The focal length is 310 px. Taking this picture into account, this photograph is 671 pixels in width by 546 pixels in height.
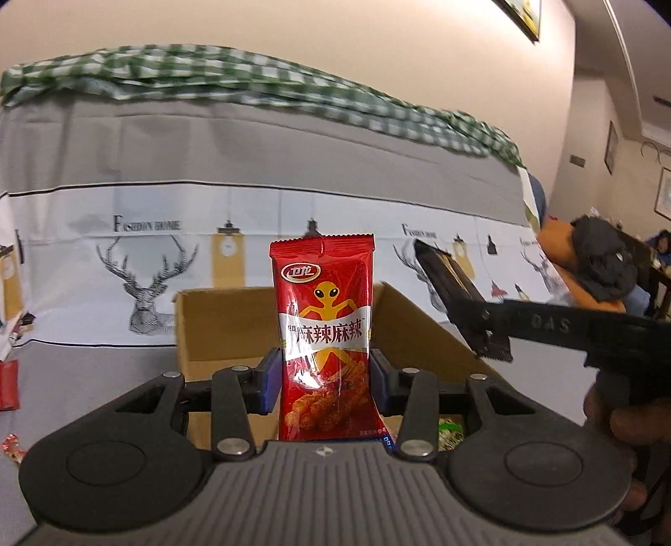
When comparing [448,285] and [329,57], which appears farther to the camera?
[329,57]

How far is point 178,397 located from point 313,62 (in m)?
0.845

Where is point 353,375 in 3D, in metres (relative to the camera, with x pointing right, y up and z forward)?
(0.012, -0.042, 0.134)

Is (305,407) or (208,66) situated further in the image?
(208,66)

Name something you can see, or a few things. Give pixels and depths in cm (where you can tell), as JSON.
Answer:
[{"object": "red spicy-strip snack packet", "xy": [323, 319], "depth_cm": 13.7}, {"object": "open cardboard box", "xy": [218, 324], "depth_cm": 34.6}, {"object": "small wrapper", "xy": [13, 447]}]

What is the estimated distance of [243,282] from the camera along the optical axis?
560 millimetres

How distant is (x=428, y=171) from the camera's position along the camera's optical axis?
0.771 m

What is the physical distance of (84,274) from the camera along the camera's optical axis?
41.7 centimetres

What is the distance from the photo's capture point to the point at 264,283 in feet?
1.895

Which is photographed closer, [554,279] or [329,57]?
[329,57]

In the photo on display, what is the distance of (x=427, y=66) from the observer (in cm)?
80.8

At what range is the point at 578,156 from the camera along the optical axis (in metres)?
2.036

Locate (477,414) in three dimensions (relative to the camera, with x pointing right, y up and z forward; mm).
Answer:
(40, -36, 71)

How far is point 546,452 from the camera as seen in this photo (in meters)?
0.049

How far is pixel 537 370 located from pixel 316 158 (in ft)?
2.069

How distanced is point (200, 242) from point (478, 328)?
0.478m

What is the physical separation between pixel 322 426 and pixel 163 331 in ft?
1.256

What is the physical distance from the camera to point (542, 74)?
1105 millimetres
